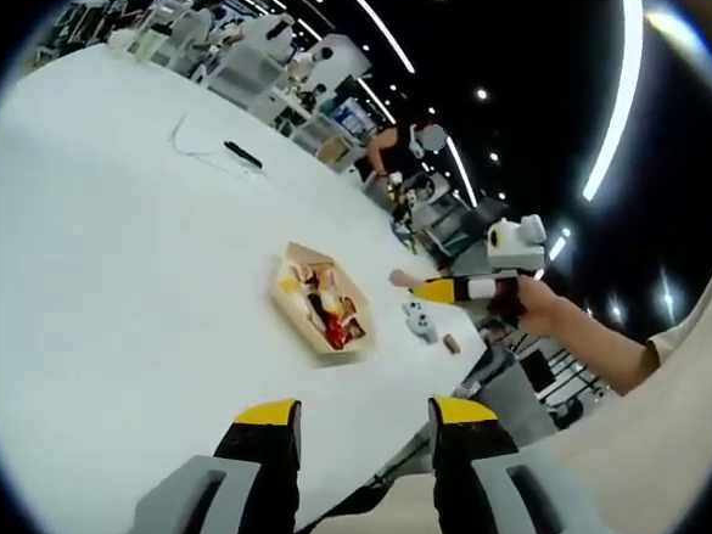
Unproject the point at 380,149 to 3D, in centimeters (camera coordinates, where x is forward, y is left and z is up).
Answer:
(166.6, -16.5, 82.4)

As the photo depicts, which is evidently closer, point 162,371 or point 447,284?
point 162,371

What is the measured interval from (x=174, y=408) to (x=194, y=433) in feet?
0.085

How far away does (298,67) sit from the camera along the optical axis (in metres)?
2.904

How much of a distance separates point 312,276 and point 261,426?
0.348m

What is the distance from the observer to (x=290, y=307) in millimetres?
322

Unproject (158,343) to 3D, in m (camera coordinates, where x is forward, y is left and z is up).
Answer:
(0.171, 0.174, -0.065)

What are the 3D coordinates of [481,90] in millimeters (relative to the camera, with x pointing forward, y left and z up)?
(2810, -1807, 2622)

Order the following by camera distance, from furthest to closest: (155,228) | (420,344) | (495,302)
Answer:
(420,344)
(495,302)
(155,228)

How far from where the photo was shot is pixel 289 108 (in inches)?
99.97

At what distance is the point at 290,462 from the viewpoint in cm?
6.5

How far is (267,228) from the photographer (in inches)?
17.56

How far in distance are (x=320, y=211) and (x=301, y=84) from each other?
12.089 ft

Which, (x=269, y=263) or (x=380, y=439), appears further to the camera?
(x=269, y=263)

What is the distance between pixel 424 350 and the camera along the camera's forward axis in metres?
0.648

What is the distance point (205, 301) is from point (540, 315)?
0.402 m

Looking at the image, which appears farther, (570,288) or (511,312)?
(570,288)

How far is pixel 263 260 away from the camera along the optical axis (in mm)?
377

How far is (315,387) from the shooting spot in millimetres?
290

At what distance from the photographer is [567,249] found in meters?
3.501

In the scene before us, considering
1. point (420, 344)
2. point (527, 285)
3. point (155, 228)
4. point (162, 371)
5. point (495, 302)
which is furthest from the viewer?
point (420, 344)

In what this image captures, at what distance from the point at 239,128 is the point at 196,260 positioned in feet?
1.995

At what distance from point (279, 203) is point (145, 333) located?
433 mm
